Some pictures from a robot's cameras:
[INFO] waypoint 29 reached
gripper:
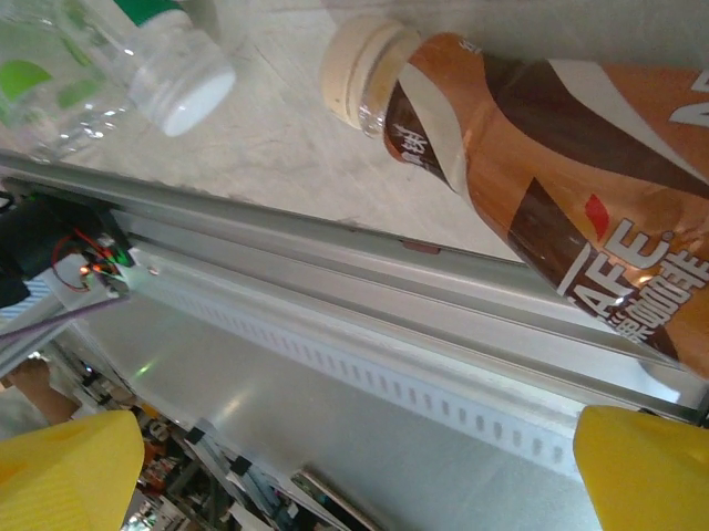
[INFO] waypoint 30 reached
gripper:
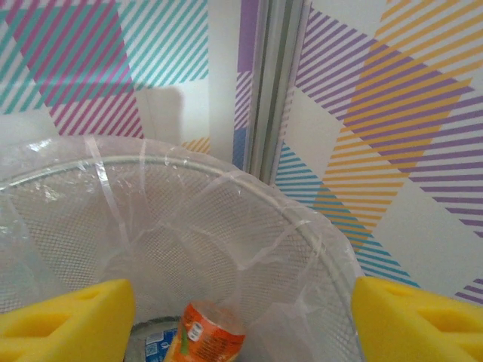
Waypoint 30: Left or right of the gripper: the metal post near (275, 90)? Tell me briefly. The metal post near (275, 90)? right.
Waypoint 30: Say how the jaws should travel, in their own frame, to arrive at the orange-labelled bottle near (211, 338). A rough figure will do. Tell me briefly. Go 2 cm left, 16 cm down and 10 cm forward.
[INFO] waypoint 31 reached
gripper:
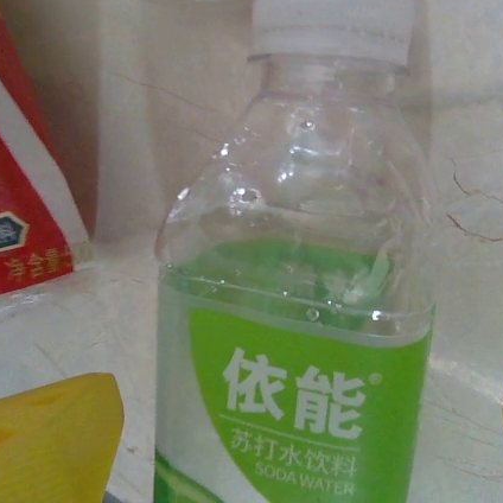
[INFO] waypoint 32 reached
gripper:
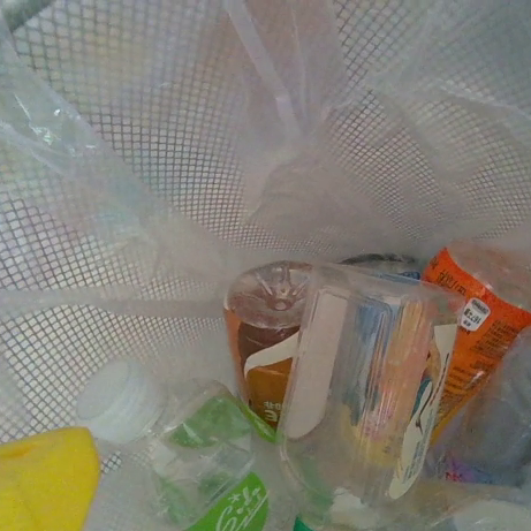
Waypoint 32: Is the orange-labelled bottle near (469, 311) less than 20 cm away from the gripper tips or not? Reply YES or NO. YES.
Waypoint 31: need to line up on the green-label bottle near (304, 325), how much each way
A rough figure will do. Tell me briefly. Roughly 0 cm left and 2 cm up.
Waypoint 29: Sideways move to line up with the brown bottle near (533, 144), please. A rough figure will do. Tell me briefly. Just about 4 cm right.
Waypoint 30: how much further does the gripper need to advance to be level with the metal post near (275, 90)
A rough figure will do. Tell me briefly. The metal post near (275, 90): 32 cm.
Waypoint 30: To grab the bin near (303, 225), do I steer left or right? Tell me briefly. From what I can see, right.
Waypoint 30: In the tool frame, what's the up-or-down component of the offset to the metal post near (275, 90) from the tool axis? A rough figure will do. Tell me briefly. Should be 1 cm up.
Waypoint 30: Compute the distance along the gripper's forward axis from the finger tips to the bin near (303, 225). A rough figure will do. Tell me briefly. Roughly 8 cm ahead of the tips.
